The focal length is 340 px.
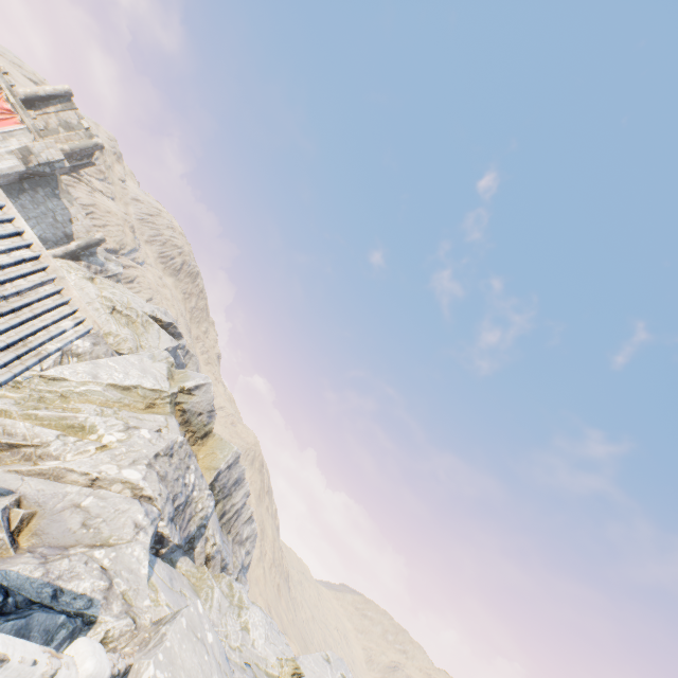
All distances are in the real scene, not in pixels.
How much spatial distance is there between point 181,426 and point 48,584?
18162 mm

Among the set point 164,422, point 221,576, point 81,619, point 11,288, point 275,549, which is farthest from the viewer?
point 275,549

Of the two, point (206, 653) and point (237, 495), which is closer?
point (206, 653)

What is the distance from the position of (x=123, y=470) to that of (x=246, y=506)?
64.4ft

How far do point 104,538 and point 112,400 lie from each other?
13.6m

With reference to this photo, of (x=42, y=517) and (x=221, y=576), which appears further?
(x=221, y=576)

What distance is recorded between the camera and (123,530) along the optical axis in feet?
38.6

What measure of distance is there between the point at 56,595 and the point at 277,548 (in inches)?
2839

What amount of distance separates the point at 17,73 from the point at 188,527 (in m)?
99.8

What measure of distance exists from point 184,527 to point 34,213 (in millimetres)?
30770

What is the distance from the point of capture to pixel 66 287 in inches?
215

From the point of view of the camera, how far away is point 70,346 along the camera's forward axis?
947 inches

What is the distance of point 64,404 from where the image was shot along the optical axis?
20.5 meters

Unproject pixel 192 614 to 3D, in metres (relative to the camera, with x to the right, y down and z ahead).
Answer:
(-4.30, 8.09, 9.94)

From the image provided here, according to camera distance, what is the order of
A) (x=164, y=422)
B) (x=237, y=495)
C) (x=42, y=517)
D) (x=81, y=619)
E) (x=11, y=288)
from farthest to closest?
(x=237, y=495) → (x=164, y=422) → (x=42, y=517) → (x=81, y=619) → (x=11, y=288)

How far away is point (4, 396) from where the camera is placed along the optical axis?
750 inches

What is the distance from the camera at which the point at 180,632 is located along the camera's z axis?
905 centimetres

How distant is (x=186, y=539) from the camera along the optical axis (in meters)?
19.0

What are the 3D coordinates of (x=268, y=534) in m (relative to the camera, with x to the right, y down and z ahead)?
(-14.29, 39.64, 68.75)

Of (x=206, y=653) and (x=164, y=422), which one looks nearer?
(x=206, y=653)

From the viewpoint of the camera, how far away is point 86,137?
34125 mm

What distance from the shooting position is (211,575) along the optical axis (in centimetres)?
1945

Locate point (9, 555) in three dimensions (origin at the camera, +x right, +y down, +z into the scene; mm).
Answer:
(-9179, 6026, 9430)
